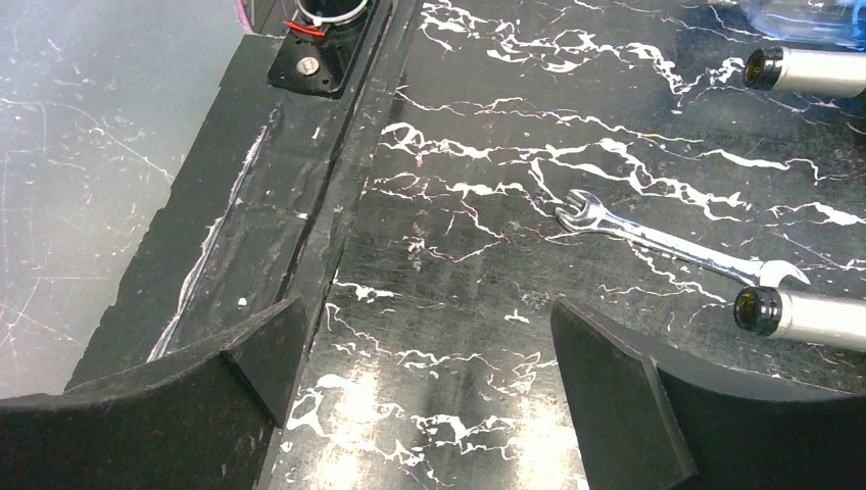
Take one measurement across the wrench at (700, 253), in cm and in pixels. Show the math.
Real size: about 14.0 cm
Endpoints: (579, 211), (779, 282)
Apparent size = sqrt((779 - 579)^2 + (282 - 211)^2) = 212 px
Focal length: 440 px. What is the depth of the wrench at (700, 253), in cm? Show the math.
Distance from the camera = focal length * real size / apparent size = 440 * 14.0 / 212 = 29.1 cm
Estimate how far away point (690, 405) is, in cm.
7.0
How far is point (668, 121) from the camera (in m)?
0.354
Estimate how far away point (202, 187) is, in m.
0.353
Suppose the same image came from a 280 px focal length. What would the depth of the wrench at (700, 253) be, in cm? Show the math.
Distance from the camera = focal length * real size / apparent size = 280 * 14.0 / 212 = 18.5 cm
